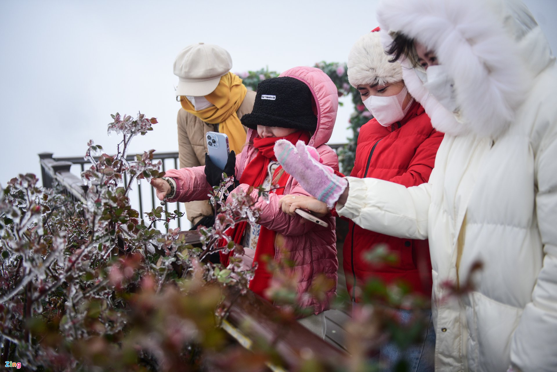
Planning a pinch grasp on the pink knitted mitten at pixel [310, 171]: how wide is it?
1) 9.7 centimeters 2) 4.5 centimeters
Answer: 1)
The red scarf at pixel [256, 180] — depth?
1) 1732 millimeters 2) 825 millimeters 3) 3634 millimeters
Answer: 1)
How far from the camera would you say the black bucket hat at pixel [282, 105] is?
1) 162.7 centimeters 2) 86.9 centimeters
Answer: 1)
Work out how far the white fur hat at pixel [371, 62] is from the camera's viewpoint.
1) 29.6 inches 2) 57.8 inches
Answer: 2)
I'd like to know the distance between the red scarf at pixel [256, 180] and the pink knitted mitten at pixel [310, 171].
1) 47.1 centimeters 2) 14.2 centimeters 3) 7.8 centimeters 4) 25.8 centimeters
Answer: 1)
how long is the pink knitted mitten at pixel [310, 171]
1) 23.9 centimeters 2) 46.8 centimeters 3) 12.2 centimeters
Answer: 1)
